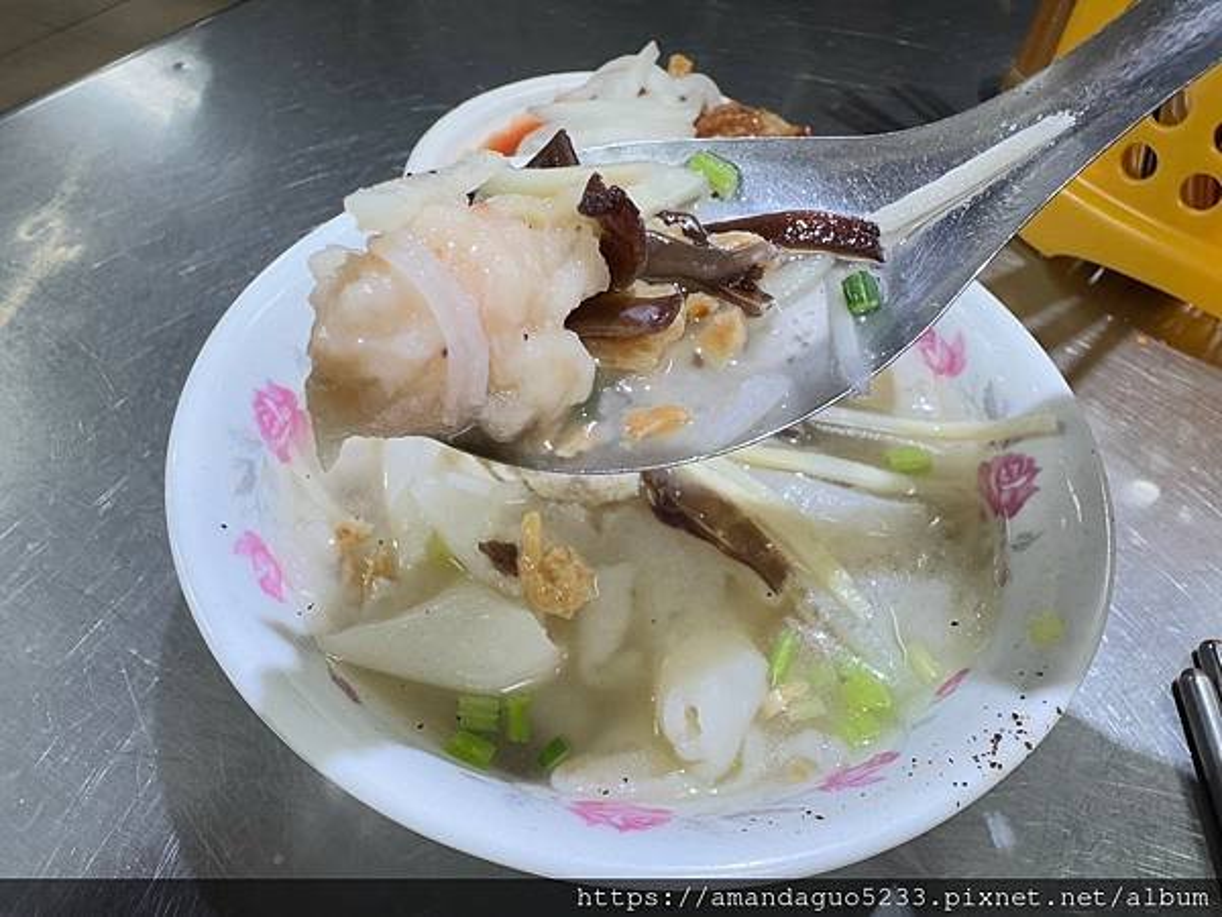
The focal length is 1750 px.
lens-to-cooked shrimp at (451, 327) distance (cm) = 25.4
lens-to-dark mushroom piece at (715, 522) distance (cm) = 32.6
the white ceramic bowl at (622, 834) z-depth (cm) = 25.9
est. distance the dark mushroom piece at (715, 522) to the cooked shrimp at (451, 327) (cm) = 8.9
